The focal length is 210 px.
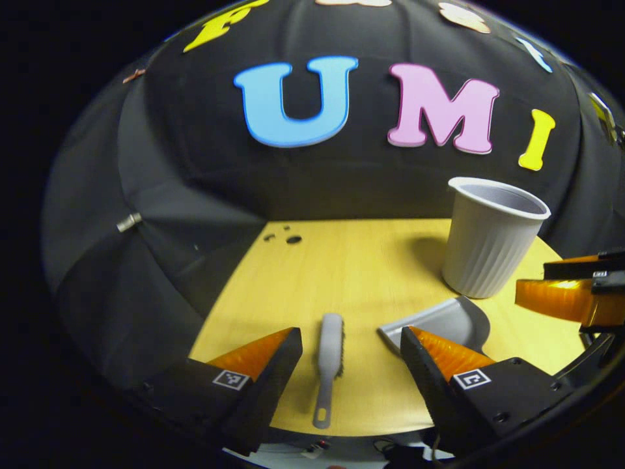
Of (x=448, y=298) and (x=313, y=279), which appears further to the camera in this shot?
(x=313, y=279)

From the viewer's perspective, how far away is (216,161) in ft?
1.692

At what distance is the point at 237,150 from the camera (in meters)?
0.495

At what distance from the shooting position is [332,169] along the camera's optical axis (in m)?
0.522

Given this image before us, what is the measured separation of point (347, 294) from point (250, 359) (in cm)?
33.8

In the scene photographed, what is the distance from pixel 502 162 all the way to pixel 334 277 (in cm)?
59.7

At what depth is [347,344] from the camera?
0.297 meters

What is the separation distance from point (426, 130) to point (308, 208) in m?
0.412

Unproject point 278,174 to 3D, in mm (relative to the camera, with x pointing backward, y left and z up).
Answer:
(-542, 96, 184)

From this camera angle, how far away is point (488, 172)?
41.7 cm

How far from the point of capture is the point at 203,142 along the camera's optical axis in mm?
476

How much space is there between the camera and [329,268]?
49.4 centimetres

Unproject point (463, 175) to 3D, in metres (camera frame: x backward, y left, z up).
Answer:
(-0.459, -0.424, 0.200)

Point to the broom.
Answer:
[329,352]

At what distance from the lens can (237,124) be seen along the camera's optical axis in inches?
17.37

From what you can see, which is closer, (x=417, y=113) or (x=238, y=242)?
(x=417, y=113)

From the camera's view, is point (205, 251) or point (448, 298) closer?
point (448, 298)

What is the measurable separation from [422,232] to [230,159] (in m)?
0.618
